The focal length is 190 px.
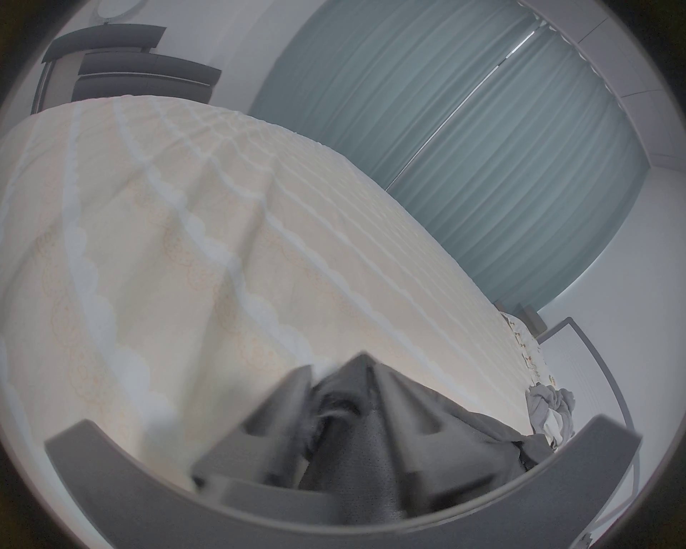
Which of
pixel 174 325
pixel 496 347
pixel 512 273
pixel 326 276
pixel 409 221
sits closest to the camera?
pixel 174 325

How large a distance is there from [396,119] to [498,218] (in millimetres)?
1033

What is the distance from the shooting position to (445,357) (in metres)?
0.198

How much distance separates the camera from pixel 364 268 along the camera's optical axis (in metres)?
0.214

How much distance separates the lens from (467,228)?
1190 mm

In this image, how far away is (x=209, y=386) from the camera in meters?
0.061

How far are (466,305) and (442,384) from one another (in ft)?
1.240

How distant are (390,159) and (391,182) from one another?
6.99 inches

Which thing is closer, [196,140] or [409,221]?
[196,140]

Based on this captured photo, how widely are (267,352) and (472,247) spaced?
155.3 cm

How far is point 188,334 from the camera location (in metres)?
0.067

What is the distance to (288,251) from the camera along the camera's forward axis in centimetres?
15.1

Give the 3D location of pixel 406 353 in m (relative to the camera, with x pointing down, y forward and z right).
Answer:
(0.073, 0.159, 0.059)

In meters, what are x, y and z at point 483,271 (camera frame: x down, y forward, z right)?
(-0.019, 1.256, 1.119)

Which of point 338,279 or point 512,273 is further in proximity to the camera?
point 512,273

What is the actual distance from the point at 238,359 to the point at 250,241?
0.085m

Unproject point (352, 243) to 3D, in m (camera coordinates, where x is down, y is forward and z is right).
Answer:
(-0.041, 0.239, 0.013)

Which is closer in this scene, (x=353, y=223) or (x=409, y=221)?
(x=353, y=223)

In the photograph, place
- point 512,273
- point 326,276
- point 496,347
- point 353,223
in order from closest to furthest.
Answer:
point 326,276
point 353,223
point 496,347
point 512,273

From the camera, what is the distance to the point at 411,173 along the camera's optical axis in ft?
3.926

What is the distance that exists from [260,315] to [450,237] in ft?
4.857

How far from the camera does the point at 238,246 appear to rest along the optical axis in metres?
0.118

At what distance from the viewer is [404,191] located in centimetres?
126.7
